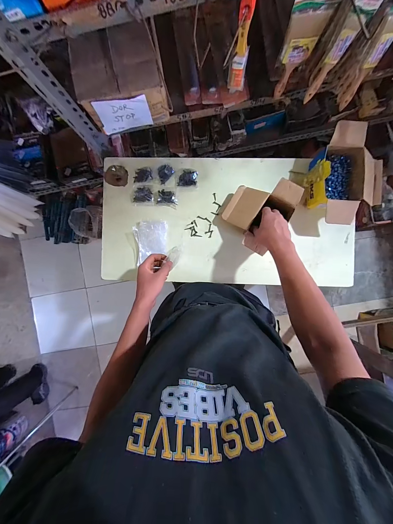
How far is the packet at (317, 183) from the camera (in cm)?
58.9
